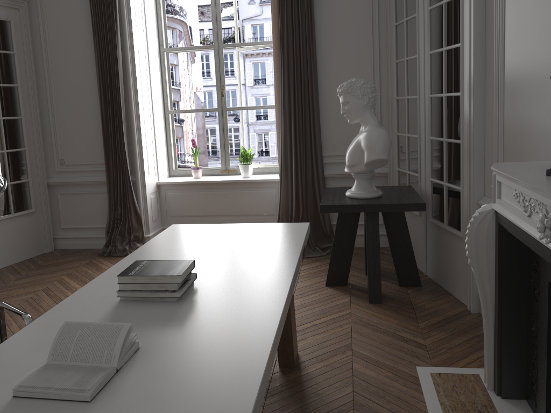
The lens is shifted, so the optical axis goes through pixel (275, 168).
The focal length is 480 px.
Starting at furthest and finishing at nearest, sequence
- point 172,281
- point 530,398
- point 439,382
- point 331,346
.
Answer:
point 331,346 → point 439,382 → point 530,398 → point 172,281

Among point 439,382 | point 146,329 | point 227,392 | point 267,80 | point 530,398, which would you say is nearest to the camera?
point 227,392

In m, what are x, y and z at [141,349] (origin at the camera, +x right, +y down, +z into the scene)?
(-0.42, 0.56, 1.48)

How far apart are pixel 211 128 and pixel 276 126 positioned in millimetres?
3962

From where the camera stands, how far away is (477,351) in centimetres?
278

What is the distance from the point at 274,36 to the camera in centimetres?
469

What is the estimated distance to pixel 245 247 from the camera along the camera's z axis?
2519 mm

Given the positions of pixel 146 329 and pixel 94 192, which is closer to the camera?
pixel 146 329

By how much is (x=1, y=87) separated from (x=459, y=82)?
4319mm

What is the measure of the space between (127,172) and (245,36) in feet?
13.6

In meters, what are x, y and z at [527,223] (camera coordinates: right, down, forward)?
(0.99, 0.22, 1.88)

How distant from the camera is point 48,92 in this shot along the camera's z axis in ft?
17.1

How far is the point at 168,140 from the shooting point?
5.79m

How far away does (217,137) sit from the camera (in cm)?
861

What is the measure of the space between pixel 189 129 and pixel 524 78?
657 centimetres

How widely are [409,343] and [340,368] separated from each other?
507mm

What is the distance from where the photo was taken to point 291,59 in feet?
15.4

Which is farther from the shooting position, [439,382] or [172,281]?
[439,382]

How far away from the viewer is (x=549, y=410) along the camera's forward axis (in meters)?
2.08

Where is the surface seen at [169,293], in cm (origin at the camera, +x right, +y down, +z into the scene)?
(-41, 48, 182)

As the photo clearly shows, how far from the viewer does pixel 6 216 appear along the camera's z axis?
4842 millimetres

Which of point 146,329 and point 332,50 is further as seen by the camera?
point 332,50

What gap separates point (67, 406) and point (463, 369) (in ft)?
7.03
